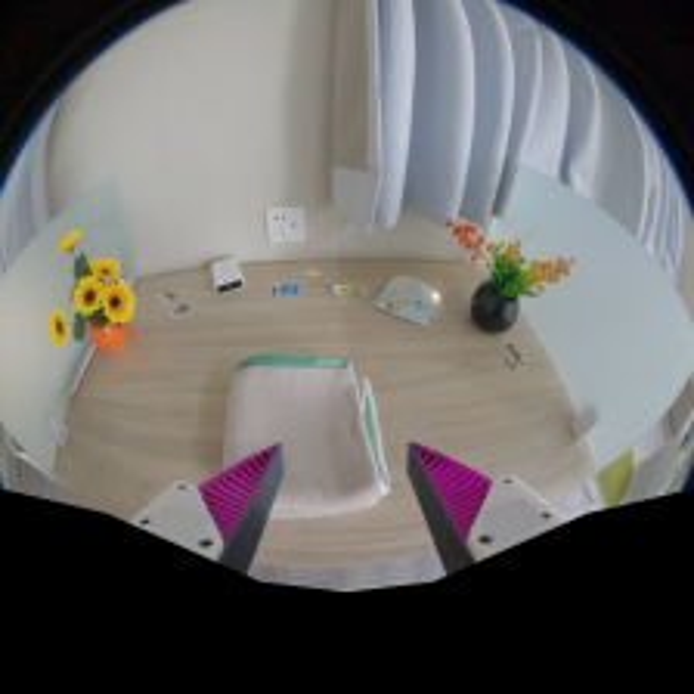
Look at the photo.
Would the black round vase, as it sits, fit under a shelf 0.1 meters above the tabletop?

yes

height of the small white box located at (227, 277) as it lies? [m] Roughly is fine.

0.03

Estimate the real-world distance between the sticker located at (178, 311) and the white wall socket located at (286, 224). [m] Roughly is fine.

0.31

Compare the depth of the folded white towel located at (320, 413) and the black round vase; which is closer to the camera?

folded white towel

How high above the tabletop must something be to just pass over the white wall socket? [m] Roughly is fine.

0.13

